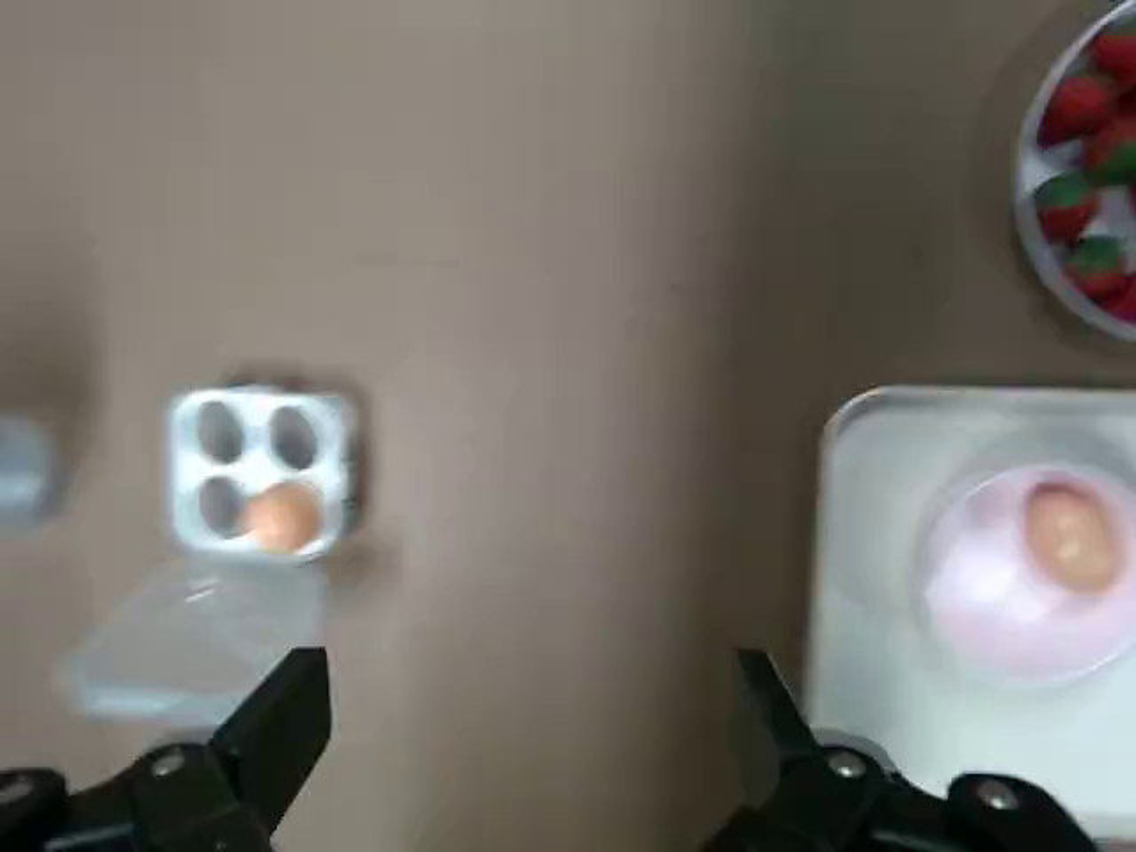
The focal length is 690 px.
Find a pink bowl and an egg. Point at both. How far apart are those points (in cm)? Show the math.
Pink bowl: pixel (1012, 622), depth ≈ 39.9 cm
Egg: pixel (281, 515), depth ≈ 39.9 cm
Difference in the image plane ≈ 43.1 cm
Depth difference = 39.9 - 39.9 = 0.0 cm
Distance = √(difference in the image plane² + depth difference²) = √(43.1² + 0.0²) = 43.1 cm
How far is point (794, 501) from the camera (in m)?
0.41
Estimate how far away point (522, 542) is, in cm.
43.5
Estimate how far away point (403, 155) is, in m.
0.41
